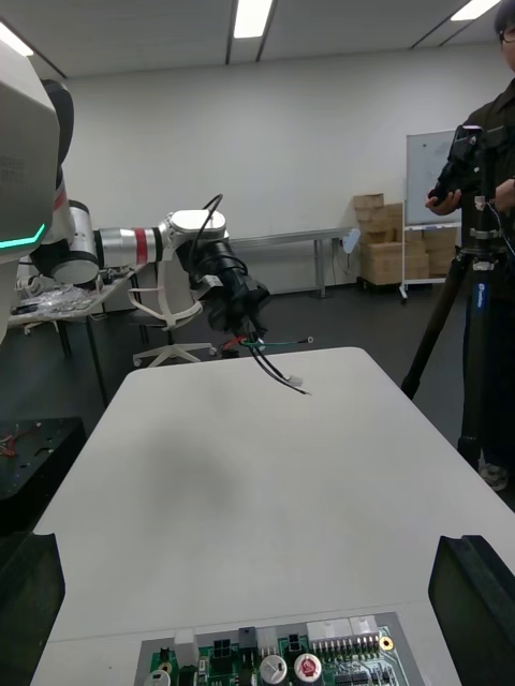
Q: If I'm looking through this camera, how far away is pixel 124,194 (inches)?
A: 188.7
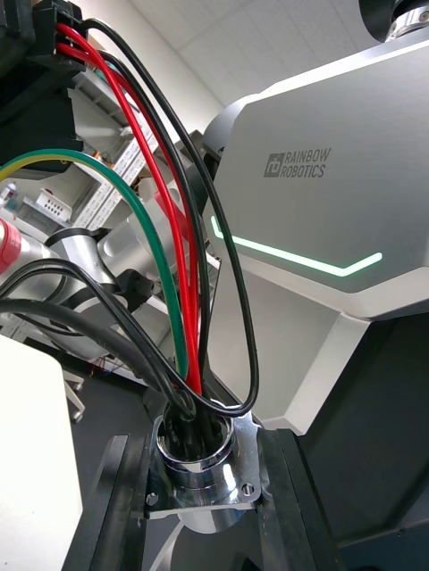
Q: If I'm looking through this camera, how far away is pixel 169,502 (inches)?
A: 3.8
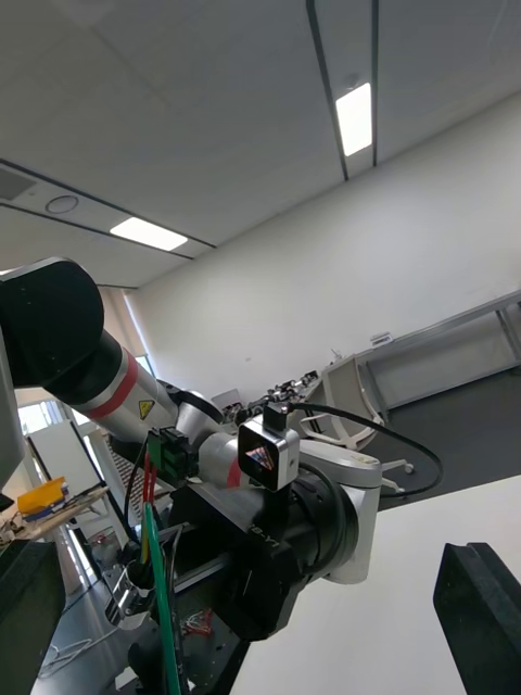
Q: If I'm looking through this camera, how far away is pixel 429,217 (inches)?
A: 178.0
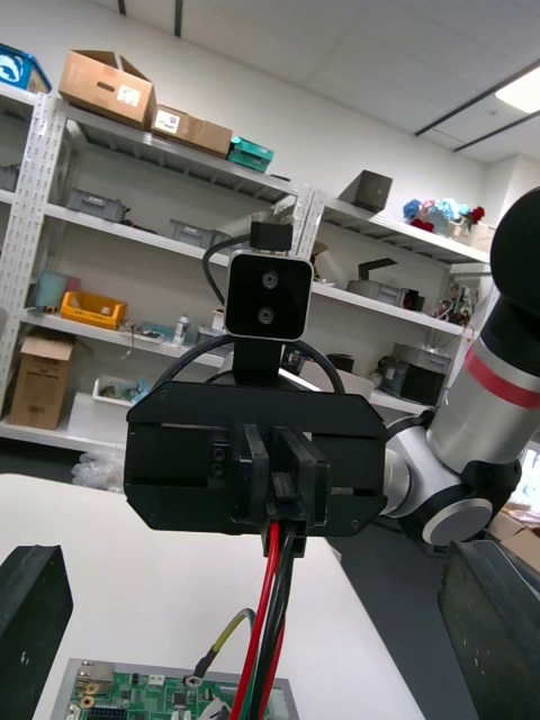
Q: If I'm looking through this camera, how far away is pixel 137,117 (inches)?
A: 86.9
